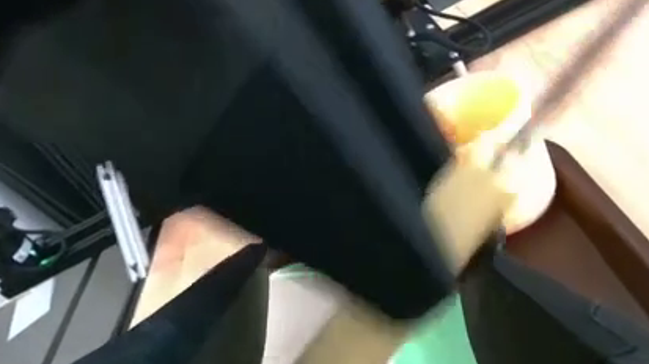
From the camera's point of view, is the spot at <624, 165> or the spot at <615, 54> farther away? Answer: The spot at <615, 54>
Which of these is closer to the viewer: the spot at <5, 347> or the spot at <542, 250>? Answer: The spot at <542, 250>
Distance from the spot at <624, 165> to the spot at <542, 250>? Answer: 0.091 meters
